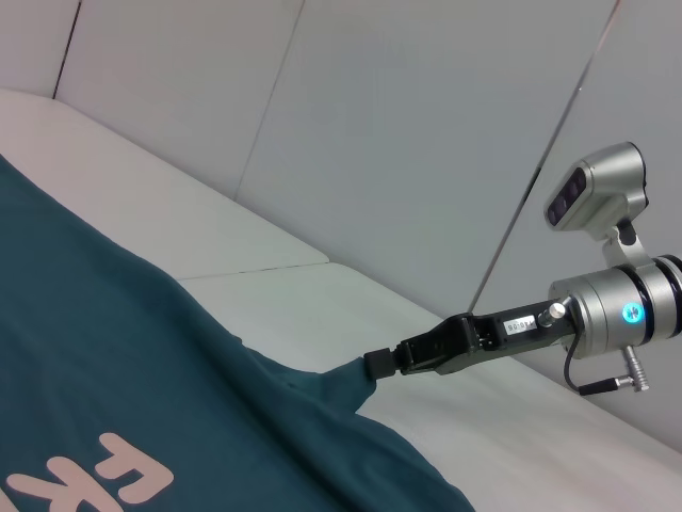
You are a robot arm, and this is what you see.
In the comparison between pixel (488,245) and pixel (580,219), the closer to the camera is pixel (580,219).
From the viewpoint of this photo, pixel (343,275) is 0.825 m away.
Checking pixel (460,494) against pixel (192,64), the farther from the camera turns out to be pixel (192,64).
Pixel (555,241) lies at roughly 0.764 m from the camera.
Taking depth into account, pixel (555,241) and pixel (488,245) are 0.078 m apart.
